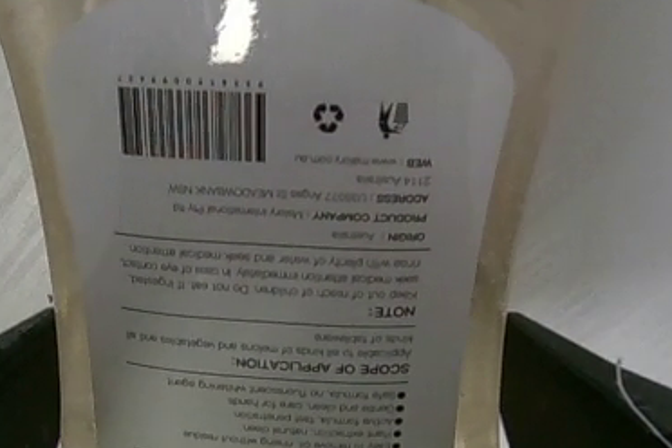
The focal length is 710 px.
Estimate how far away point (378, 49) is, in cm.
9.4
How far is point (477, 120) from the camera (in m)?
0.099
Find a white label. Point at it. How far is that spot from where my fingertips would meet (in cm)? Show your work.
Where the fingertips would meet: at (286, 331), depth ≈ 14.9 cm
White label: at (279, 141), depth ≈ 9.9 cm
Forward = object depth - fingertip depth = 9.9 - 14.9 = -5.0 cm
Right of the fingertips ≈ 0.0 cm
Down from the fingertips ≈ -3.3 cm
Straight-line distance = sqrt(forward^2 + right^2 + down^2) = sqrt((-5.0)^2 + 0.0^2 + (-3.3)^2) = 6.0 cm
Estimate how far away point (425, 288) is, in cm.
10.8
